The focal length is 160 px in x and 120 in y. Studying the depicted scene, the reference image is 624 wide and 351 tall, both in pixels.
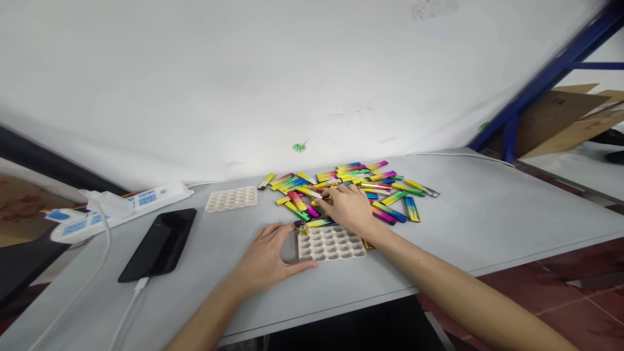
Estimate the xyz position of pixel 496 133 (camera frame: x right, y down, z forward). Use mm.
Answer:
(617, -191, 528)

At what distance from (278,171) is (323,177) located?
148mm

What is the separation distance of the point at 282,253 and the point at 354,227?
15.1 cm

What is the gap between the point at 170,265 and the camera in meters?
0.278

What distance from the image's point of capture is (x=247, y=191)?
41.2cm

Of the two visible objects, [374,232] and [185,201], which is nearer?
[374,232]

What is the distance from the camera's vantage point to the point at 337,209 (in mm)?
292

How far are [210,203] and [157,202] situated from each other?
0.418ft

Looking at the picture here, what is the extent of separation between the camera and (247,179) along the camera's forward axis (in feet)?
1.553

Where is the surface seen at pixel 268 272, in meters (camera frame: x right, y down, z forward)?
(-0.068, 0.186, 0.227)

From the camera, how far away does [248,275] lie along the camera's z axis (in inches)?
8.77

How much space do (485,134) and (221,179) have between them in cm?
89.6

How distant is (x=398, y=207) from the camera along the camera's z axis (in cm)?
36.5

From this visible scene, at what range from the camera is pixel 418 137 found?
1.549 ft

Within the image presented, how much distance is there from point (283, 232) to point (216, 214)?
0.205 m

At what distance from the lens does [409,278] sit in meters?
0.225

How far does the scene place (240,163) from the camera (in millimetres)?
445

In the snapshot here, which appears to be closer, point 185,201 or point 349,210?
point 349,210

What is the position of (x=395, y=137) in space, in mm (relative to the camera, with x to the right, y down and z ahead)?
(243, -152, 469)

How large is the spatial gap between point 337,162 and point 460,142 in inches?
17.60
